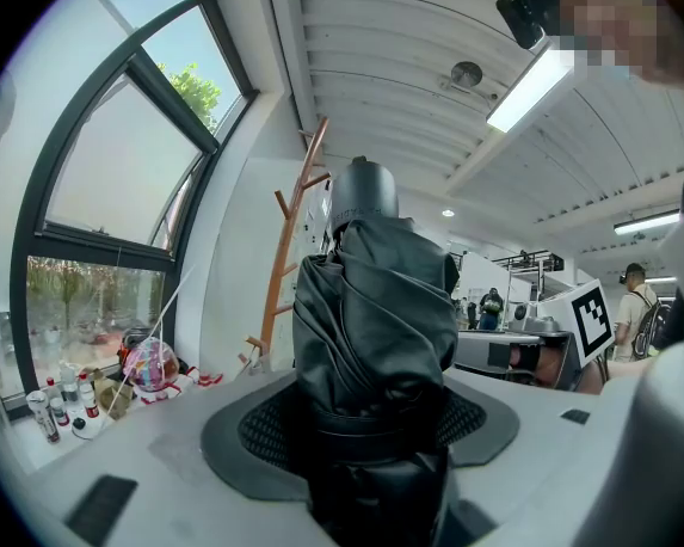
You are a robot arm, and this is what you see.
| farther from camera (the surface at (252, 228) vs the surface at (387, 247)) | The surface at (252, 228) |
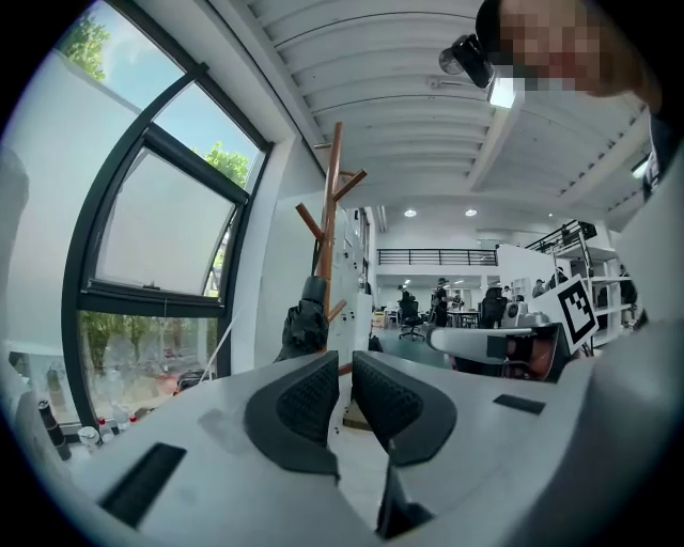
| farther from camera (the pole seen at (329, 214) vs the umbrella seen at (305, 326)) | The pole |
